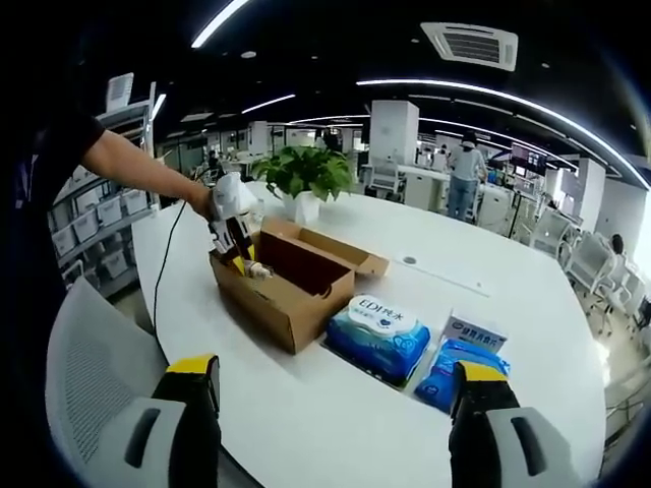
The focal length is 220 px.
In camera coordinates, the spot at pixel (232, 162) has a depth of 4.98m.
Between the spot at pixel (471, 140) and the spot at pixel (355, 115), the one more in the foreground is the spot at pixel (471, 140).
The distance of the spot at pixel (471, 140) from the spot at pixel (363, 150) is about 3.69m.
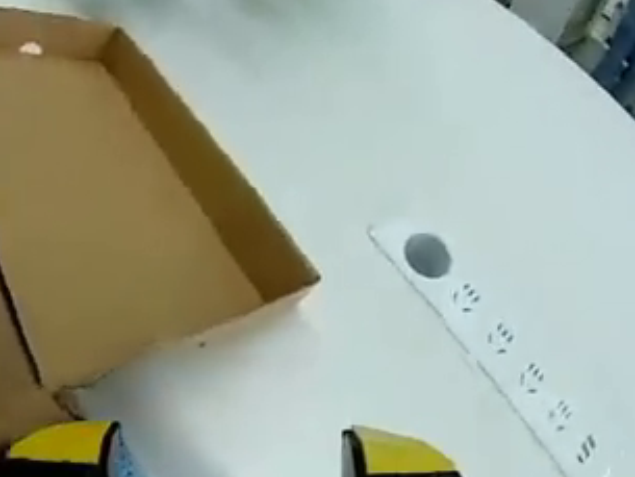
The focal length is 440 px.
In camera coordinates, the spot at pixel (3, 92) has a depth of 0.24m.
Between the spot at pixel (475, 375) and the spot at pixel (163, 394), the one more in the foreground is the spot at pixel (163, 394).
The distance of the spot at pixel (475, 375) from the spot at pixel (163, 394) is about 0.21m.
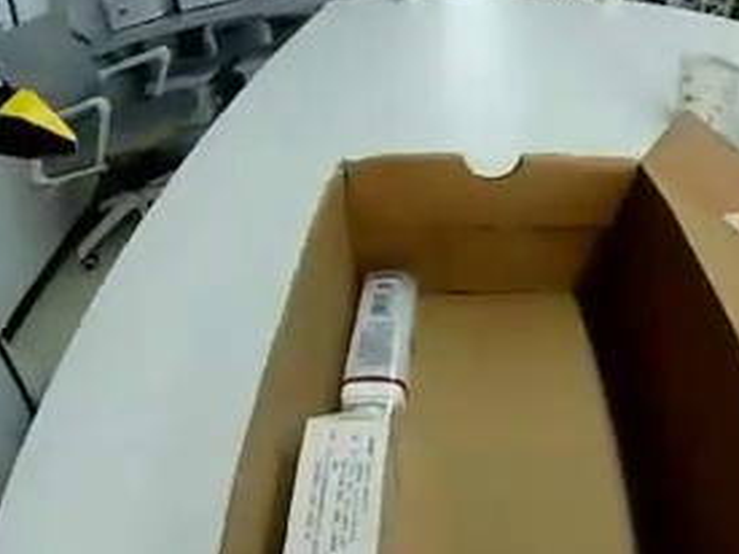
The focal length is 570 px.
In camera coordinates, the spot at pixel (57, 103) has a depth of 1.72m.
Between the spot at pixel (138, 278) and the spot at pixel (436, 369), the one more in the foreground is the spot at pixel (436, 369).
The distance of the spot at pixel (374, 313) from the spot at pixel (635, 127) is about 0.41m.
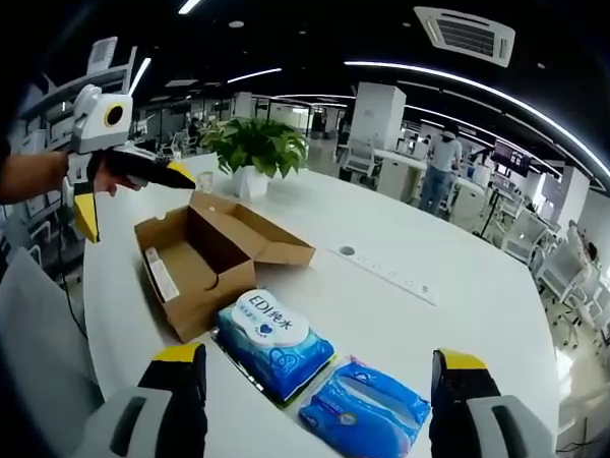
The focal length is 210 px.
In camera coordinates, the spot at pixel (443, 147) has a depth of 2.04m.
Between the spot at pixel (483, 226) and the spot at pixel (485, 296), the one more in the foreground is the spot at pixel (485, 296).
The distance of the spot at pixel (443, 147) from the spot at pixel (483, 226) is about 1.33m.
